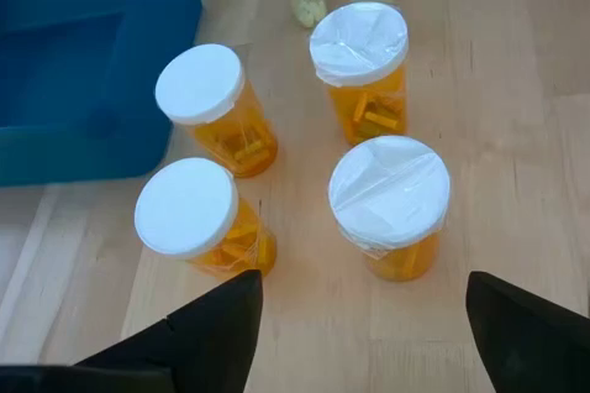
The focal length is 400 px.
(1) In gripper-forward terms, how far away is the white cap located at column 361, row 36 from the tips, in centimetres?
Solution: 10.5cm.
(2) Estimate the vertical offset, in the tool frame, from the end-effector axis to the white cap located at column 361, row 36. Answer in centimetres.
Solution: Up: 7.5cm.
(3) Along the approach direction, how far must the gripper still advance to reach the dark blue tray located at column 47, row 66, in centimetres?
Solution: 27.1cm.
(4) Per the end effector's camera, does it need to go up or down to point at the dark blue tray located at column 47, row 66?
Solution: Up.
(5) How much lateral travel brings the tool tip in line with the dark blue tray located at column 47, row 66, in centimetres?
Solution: Left: 25.3cm.
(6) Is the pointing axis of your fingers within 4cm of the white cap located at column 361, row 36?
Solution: Nope.
